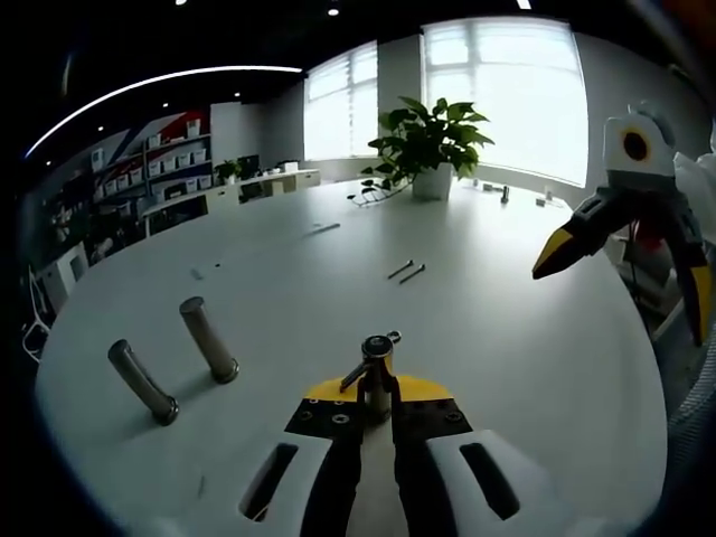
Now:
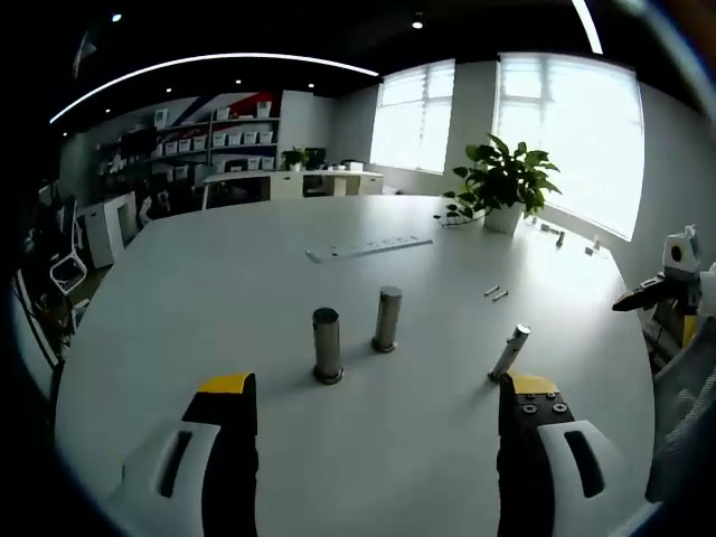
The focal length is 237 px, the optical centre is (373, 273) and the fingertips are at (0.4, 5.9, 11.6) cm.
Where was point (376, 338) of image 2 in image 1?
[210, 366]
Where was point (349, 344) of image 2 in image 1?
[193, 373]
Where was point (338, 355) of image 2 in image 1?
[152, 391]
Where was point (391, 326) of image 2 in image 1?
[214, 351]
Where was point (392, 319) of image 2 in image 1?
[208, 343]
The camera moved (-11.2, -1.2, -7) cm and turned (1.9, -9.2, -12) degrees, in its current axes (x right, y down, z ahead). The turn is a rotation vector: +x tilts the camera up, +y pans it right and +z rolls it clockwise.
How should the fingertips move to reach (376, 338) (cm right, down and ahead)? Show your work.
In image 1: (210, 366)
Lens distortion: too large to triangulate
Depth by eye: about 22.1 cm
Right of the camera = (x - centre x) * depth / focal length = (376 - 373) * 22.1 / 237 = 0.3 cm
Down from the camera = (y - centre y) * depth / focal length = (338 - 273) * 22.1 / 237 = 6.1 cm
From the fingertips = (right, down, depth) - fingertips = (0.3, 6.1, 22.1) - (0.4, 5.9, 11.6) = (-0.1, 0.2, 10.5) cm
Between the fingers? no
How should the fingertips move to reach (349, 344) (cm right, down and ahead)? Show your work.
In image 1: (193, 373)
Lens distortion: too large to triangulate
Depth by eye: about 22.7 cm
Right of the camera: about -2.4 cm
Down from the camera: about 7.0 cm
From the fingertips = (right, down, depth) - fingertips = (-2.4, 7.0, 22.7) - (0.4, 5.9, 11.6) = (-2.8, 1.1, 11.1) cm
Between the fingers? no
